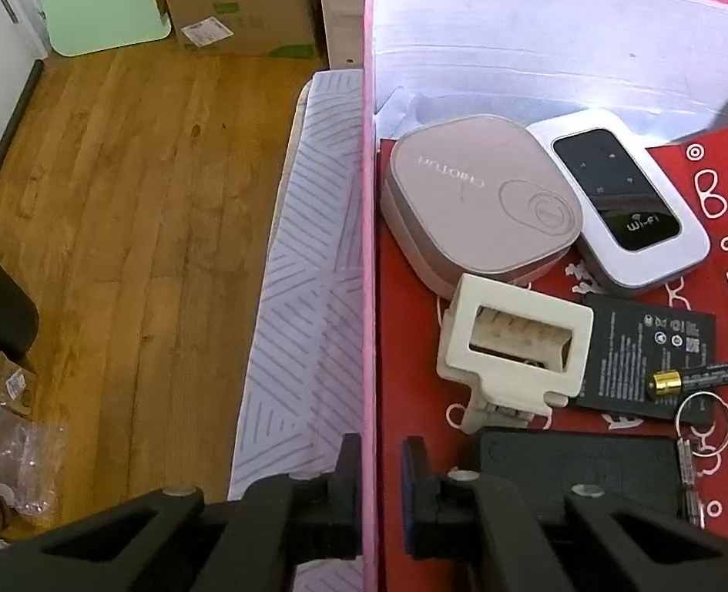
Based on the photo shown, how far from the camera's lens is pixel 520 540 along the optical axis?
0.238 feet

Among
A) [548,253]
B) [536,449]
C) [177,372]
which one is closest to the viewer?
[536,449]

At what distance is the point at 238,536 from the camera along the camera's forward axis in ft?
0.243

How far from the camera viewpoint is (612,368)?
0.208 m

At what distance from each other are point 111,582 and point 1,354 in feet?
3.465

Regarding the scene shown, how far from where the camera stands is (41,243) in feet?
3.773

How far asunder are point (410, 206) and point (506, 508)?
14.2 centimetres

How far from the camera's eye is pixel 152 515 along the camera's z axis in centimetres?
7.9

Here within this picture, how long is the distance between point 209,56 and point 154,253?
58.9cm

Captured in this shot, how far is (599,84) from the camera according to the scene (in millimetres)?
248

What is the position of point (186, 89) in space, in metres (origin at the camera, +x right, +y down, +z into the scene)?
(-0.440, -0.514, 1.315)

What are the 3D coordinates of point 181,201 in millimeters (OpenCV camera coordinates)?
(-386, -202, 1162)

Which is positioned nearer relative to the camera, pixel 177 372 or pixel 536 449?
pixel 536 449

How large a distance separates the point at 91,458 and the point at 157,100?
867 mm

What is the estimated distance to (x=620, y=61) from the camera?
0.768 ft

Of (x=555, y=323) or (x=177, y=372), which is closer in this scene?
(x=555, y=323)

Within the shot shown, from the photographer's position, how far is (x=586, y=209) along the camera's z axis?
233mm

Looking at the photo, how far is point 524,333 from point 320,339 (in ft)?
0.258

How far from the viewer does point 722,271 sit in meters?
0.223

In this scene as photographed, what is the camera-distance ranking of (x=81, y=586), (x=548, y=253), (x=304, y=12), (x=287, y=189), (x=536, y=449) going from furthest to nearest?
1. (x=304, y=12)
2. (x=287, y=189)
3. (x=548, y=253)
4. (x=536, y=449)
5. (x=81, y=586)

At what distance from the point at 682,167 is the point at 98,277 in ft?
3.619

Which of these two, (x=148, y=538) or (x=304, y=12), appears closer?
(x=148, y=538)

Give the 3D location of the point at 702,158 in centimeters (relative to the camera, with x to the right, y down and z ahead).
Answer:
(16.9, -7.0, 24.6)
